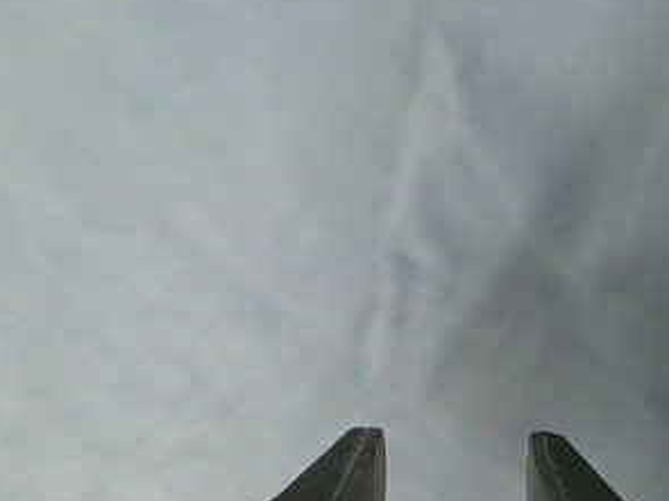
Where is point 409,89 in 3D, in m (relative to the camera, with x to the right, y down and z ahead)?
(0.014, -0.029, 0.167)

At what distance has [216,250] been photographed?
19.3cm

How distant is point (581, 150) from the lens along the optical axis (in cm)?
15.5

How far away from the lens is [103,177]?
20.2 cm

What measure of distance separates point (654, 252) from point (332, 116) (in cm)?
6.6

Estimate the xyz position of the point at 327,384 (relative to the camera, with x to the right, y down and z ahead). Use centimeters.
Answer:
(-0.1, 2.9, 18.9)

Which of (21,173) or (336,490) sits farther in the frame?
(21,173)

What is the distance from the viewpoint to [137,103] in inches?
7.63

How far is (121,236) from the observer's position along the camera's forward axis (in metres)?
0.204

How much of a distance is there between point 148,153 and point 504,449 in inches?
3.79

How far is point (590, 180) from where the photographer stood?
15.5 cm

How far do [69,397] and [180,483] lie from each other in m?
0.034

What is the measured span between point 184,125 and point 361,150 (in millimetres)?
39

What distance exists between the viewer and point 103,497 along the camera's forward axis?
226 mm

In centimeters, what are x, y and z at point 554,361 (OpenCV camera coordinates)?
(4.2, 2.1, 16.6)

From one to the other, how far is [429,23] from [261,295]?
0.066 metres

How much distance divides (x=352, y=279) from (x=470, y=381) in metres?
0.031

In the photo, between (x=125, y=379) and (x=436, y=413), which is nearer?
(x=436, y=413)

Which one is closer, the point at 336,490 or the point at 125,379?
the point at 336,490

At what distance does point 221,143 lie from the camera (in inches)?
7.37

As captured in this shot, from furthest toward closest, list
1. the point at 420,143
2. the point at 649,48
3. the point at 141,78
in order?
1. the point at 141,78
2. the point at 420,143
3. the point at 649,48

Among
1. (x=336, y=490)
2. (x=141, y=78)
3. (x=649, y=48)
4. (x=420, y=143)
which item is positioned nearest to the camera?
(x=336, y=490)

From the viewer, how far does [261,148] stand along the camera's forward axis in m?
0.183
